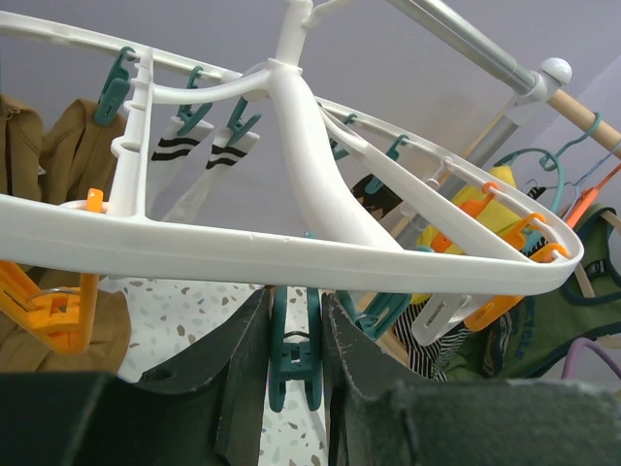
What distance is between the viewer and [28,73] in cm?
44.6

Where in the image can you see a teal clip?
(293,364)

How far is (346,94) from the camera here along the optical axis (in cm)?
61.4

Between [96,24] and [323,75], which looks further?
[323,75]

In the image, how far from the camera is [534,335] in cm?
69.2

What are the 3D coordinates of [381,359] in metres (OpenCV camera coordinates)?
(0.014, 0.027, 0.082)

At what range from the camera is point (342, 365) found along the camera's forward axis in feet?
0.257

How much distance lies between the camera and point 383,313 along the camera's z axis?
0.164 m

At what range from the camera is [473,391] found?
0.033 meters

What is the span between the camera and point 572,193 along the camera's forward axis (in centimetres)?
64.8

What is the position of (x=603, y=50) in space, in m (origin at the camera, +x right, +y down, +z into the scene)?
(0.603, -0.390, 0.789)

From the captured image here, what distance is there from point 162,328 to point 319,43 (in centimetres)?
48.9

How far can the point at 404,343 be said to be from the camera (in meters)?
0.806

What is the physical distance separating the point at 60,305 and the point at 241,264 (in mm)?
72

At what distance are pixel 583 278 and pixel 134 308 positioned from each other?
762 mm

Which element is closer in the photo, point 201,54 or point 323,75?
point 201,54

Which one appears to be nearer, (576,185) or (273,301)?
(273,301)

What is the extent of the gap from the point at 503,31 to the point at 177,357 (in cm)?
76.5
